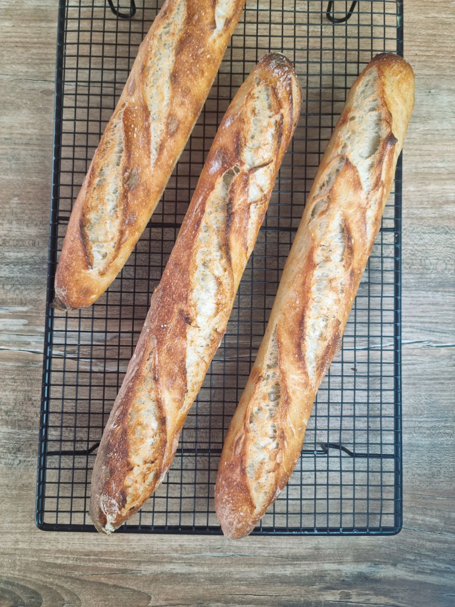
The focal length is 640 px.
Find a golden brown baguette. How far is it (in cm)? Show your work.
Pixel: (313, 295)
Endpoints: (229, 535), (397, 58)
Size in pixels = sqrt((397 - 229)**2 + (535 - 58)**2) = 506 px
Real size ~ 36.5 cm
Depth = focal length * real size / size in pixels = 640 * 36.5 / 506 = 46.2 cm
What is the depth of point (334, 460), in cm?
51.9
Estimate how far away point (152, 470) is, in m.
0.454
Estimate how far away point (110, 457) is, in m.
0.451
